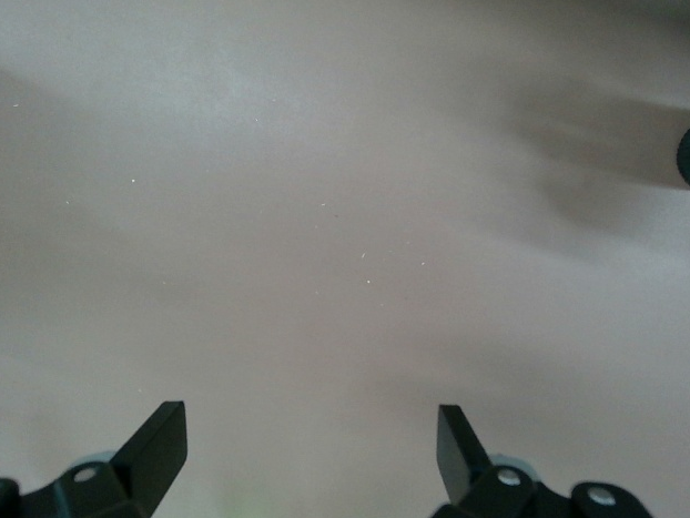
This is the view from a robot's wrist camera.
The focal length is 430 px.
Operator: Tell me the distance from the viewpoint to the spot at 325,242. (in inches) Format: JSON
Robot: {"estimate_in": 23.1}
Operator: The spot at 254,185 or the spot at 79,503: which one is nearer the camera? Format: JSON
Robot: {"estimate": "spot at 79,503"}
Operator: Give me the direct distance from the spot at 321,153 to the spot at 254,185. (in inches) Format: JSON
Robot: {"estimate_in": 3.9}
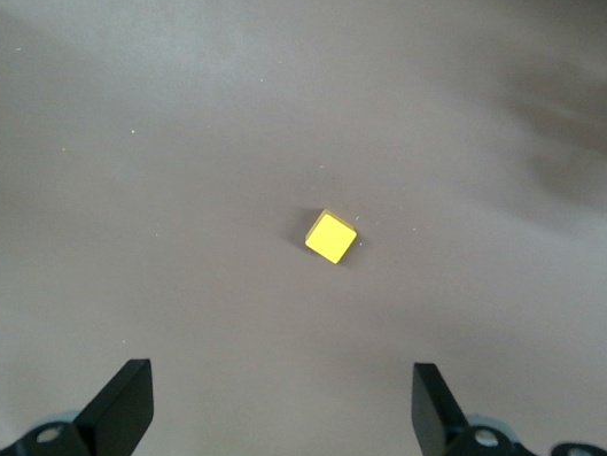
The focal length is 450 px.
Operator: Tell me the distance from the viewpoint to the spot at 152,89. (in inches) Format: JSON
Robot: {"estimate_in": 23.9}
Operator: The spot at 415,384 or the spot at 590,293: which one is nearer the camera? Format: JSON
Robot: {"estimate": "spot at 415,384"}
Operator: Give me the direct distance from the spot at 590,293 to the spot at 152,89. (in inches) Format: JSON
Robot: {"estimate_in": 26.8}
